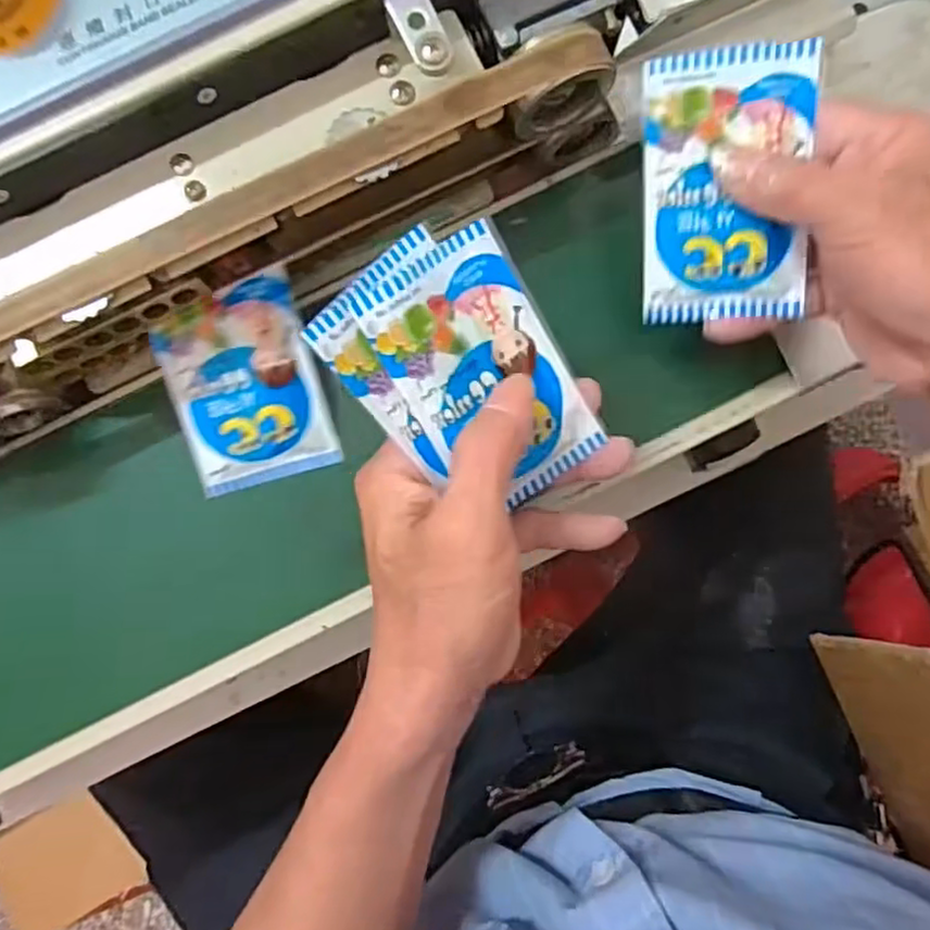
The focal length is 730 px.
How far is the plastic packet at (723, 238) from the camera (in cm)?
30.2
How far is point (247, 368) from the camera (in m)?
0.346
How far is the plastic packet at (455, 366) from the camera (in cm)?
28.4
